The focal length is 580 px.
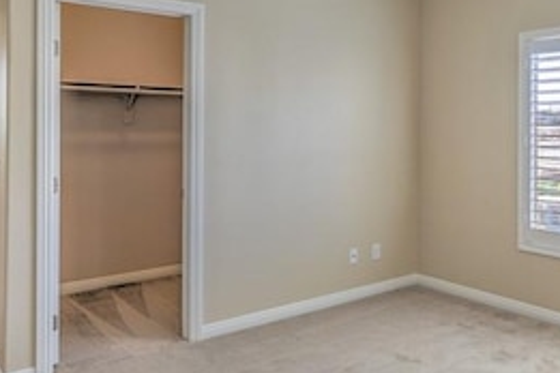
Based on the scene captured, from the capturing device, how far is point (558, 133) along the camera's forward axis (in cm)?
378

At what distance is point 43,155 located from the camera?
3.57 m

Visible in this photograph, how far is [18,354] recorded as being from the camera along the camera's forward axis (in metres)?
3.61

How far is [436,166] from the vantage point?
4.91 meters

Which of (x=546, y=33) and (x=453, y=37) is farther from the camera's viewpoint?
(x=453, y=37)

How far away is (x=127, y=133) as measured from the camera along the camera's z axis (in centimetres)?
574

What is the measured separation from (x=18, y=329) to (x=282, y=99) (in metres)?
2.11

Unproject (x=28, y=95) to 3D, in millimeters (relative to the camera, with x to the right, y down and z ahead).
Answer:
(-1289, -512, 3533)

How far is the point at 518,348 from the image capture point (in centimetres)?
351

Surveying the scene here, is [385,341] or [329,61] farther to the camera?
[329,61]

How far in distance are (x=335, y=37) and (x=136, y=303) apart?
2653 mm

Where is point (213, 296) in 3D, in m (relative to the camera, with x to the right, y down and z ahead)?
(-0.38, 0.73, 4.17)

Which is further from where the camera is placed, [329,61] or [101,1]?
[329,61]

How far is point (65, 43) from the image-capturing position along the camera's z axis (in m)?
5.39

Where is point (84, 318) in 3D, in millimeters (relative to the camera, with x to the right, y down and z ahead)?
(-1336, 942, 4793)

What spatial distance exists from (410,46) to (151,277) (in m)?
3.21

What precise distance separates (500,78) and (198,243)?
8.24 feet

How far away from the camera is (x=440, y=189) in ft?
16.0

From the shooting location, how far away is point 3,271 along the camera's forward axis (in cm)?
367

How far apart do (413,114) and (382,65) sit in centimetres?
54

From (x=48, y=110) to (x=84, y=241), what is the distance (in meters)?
2.26
